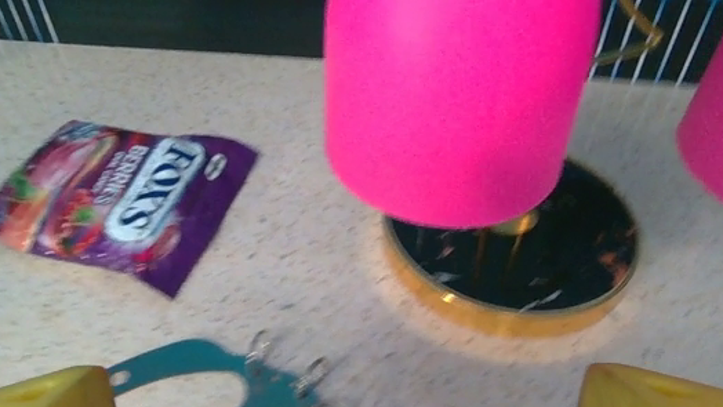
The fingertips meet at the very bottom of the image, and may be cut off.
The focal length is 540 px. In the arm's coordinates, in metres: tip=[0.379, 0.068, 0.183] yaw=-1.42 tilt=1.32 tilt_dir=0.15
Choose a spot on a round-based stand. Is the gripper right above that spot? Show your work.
Round-based stand: at (515, 257)
Where the gripper would land: below the picture
Error right in the picture ≈ 0.097 m
Error up in the picture ≈ 0.163 m
Picture right, in the arm's axes = (cos(yaw), sin(yaw)) = (cos(-1.42), sin(-1.42)) = (0.150, -0.989)
Picture up, in the arm's axes = (-sin(yaw), cos(yaw)) = (0.989, 0.150)
Move = error right × picture right + error up × picture up = 0.097 × (0.150, -0.989) + 0.163 × (0.989, 0.150) = (0.176, -0.071) m
Target = tip + move = (0.379, 0.068) + (0.176, -0.071) = (0.555, -0.003) m
Distance to move = √(0.176² + (-0.071)²) = 0.190 m
Lined up (within 0.02 m)? 0.190 ≥ 0.02, so no
